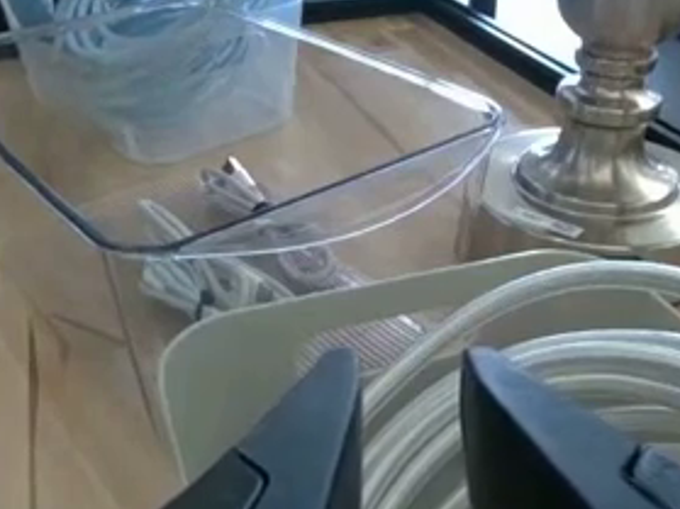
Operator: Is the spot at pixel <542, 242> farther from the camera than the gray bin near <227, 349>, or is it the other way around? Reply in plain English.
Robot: Looks like the spot at pixel <542, 242>.
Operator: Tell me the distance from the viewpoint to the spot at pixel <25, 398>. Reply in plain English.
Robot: Its depth is about 0.311 m.
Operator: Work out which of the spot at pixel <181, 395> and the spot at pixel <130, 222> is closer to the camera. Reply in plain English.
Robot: Should be the spot at pixel <181, 395>.
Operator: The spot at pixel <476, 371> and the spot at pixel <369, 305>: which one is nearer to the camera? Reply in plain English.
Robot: The nearer one is the spot at pixel <476, 371>.
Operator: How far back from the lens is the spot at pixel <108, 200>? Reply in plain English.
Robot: Estimated at 0.447 m.
